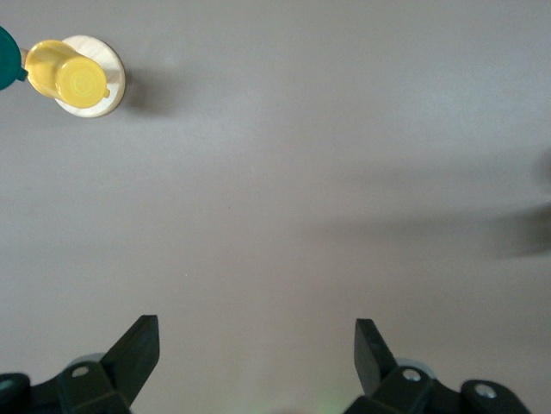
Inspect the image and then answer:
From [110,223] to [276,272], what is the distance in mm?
323

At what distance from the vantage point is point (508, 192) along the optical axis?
22.92 inches

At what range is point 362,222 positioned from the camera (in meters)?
0.603

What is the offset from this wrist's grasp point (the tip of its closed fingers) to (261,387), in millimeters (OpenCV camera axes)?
(-24, 299, 515)

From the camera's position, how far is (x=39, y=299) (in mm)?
657

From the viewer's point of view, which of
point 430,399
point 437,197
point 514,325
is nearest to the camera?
point 430,399

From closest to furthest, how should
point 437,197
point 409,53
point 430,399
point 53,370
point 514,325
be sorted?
point 430,399, point 409,53, point 437,197, point 514,325, point 53,370

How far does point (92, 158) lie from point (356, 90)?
18.87 inches

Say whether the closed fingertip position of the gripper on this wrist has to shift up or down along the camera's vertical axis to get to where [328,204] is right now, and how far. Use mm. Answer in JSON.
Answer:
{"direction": "up", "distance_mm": 73}

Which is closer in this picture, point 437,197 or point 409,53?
point 409,53

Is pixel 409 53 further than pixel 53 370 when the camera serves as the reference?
No

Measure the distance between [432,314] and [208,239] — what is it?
1.470 ft

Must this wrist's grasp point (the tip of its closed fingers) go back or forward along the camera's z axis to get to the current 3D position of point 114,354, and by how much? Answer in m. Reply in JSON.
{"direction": "back", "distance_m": 0.048}

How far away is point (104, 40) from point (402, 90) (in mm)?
506

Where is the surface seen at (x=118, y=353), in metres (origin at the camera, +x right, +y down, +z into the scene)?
(-0.057, 0.051, 0.118)

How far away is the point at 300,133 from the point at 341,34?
0.169m

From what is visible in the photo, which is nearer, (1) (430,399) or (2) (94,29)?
(1) (430,399)

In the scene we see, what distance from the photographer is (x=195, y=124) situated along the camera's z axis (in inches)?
22.75

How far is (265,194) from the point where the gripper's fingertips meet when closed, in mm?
444

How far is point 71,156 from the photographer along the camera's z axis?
59.7 centimetres

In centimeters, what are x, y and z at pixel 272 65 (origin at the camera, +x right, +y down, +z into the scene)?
(-1.0, -24.1, 55.4)

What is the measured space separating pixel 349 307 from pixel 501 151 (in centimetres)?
38.4

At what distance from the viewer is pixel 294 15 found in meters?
0.538

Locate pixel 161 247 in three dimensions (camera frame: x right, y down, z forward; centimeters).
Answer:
(-22.0, 7.0, 62.6)

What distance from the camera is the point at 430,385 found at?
0.100m

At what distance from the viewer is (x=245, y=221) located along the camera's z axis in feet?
2.001

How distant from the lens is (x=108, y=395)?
0.289 ft
